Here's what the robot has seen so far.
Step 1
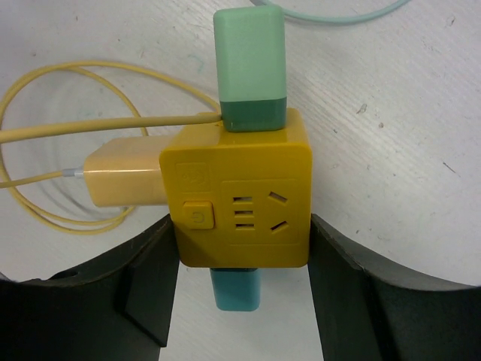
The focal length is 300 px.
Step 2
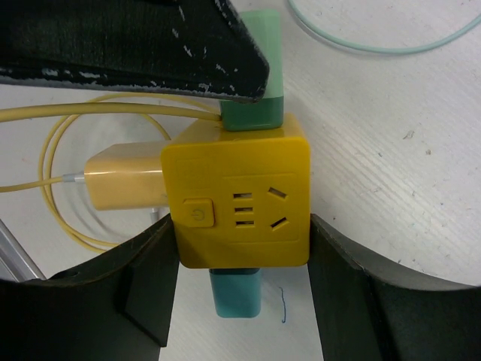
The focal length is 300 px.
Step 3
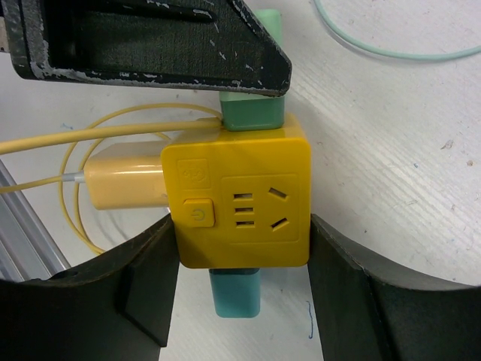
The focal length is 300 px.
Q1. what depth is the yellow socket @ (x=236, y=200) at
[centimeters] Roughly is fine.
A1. It's roughly 12 cm from the lens.

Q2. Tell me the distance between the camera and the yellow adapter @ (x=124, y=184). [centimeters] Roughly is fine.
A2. I'd say 13 cm.

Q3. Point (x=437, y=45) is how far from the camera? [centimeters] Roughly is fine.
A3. It's 17 cm away.

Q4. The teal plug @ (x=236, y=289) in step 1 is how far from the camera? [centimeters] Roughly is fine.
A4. Roughly 15 cm.

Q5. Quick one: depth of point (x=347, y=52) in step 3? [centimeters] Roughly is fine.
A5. Roughly 19 cm from the viewpoint.

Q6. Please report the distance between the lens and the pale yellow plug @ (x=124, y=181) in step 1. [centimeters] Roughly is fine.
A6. Its depth is about 13 cm.

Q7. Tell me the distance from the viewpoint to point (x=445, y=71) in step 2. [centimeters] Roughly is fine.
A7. Depth: 17 cm.

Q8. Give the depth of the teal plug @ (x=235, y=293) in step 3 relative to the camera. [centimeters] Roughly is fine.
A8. It's roughly 15 cm from the lens.

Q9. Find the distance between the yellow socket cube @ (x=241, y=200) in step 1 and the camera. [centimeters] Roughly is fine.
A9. It's 12 cm away.

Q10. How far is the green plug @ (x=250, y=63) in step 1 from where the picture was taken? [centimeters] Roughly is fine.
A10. Roughly 11 cm.

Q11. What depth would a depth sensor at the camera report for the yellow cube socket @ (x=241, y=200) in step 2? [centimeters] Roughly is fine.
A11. Looks like 12 cm.

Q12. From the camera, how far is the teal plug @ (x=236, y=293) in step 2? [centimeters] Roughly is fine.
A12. About 15 cm from the camera.

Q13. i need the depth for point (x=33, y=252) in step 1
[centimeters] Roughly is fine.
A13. I'd estimate 23 cm.

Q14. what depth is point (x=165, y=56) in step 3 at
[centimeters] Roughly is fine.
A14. Point (x=165, y=56) in step 3 sits about 10 cm away.

